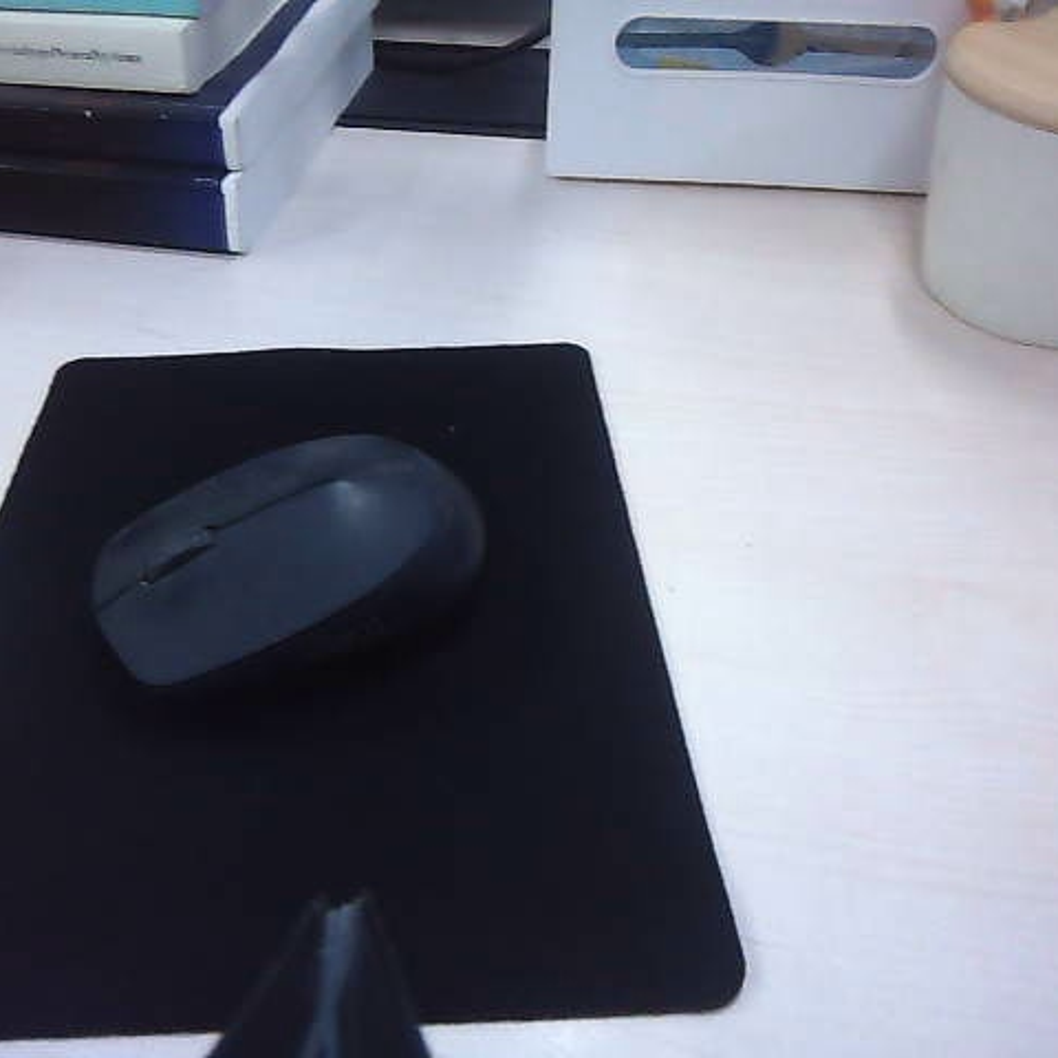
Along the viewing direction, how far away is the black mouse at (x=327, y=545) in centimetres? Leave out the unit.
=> 23.6
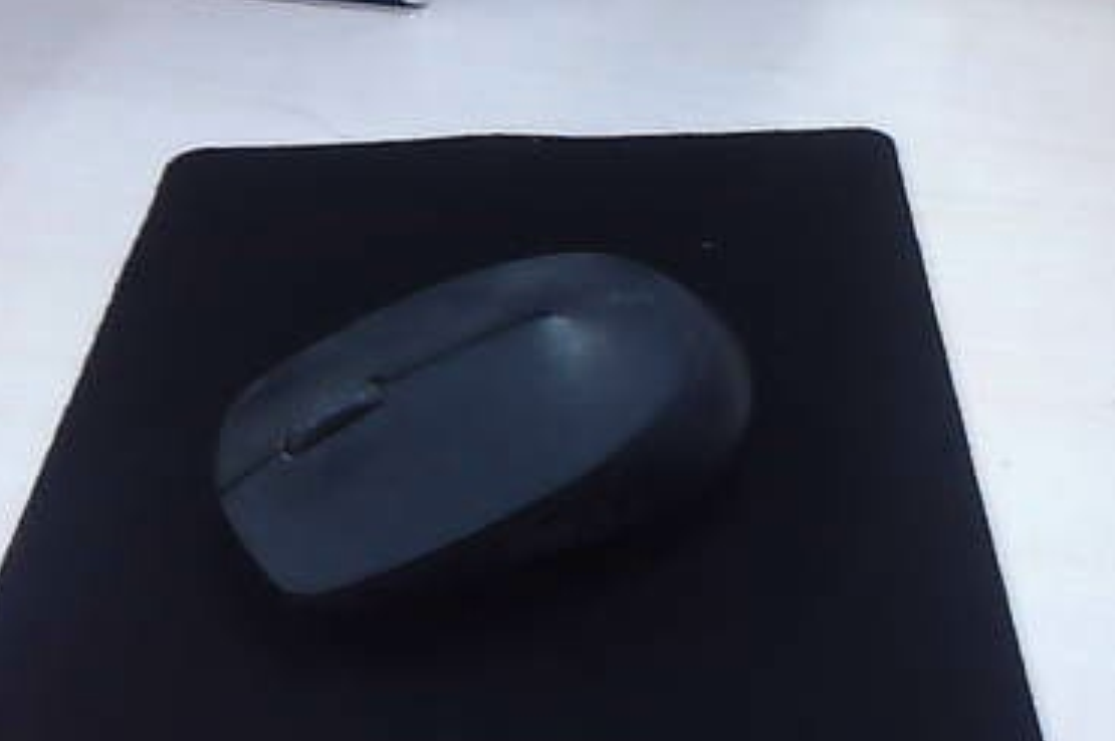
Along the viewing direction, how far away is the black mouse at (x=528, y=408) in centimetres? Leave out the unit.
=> 23.6
